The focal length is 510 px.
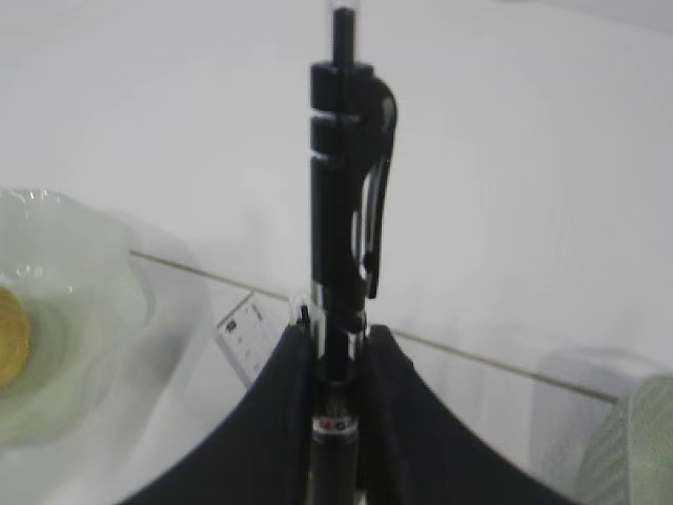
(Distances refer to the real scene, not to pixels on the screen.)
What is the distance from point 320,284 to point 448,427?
0.041m

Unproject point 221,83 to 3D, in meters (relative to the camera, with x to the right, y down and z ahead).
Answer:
(-0.134, -0.170, 0.591)

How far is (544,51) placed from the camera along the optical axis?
2.258ft

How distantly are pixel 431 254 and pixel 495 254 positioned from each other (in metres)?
0.060

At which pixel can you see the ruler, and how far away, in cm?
(247, 335), 26.6 cm

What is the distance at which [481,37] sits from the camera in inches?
27.40

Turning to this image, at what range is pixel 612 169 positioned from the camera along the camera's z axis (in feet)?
1.820

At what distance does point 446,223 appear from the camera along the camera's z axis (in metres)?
0.492

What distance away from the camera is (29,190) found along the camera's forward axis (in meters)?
0.410

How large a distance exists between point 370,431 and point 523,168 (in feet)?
1.635

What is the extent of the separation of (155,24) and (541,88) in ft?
1.590

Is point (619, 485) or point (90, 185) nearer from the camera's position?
point (619, 485)

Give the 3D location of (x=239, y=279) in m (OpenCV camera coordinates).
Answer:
(-0.084, 0.040, 0.437)

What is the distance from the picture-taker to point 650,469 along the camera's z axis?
361 millimetres

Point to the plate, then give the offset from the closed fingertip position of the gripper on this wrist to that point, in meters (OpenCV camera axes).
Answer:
[63,317], offset (-0.209, 0.039, 0.276)

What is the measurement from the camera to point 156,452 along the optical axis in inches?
13.68

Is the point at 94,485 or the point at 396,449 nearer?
the point at 396,449

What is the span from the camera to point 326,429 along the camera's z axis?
115mm

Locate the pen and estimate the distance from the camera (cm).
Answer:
[339, 158], 9.7 cm

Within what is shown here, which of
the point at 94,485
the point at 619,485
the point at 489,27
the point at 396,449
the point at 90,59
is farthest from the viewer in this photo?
the point at 489,27
